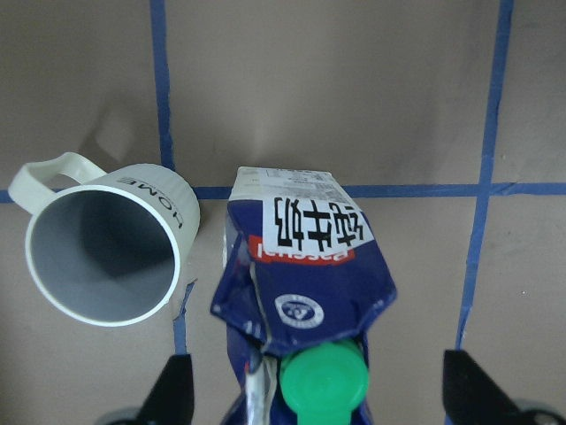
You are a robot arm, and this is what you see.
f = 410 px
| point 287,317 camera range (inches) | 5.5 |
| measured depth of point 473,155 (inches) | 12.5 |
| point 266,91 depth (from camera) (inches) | 11.8 |
